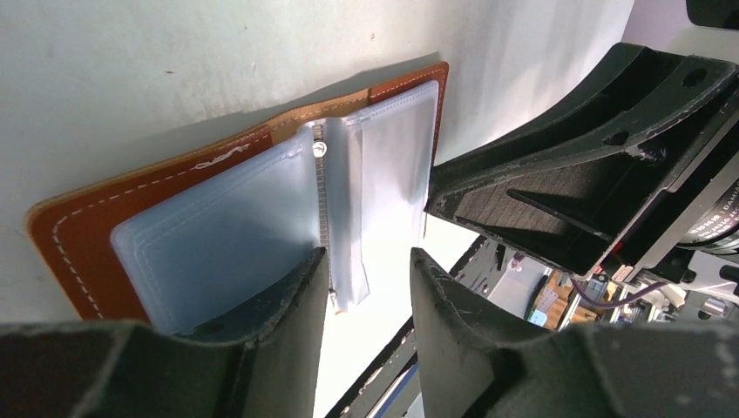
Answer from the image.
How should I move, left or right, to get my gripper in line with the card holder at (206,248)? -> left
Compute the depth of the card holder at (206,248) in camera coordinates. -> approx. 9.7 centimetres
